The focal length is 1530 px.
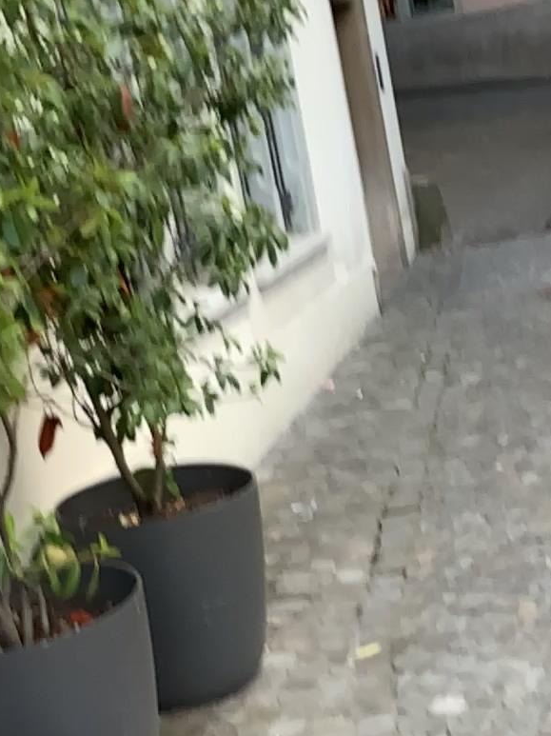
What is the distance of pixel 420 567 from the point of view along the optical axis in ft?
15.3

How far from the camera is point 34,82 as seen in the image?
2381 millimetres

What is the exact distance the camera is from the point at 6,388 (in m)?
2.56

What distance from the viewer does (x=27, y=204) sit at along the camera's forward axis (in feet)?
8.32
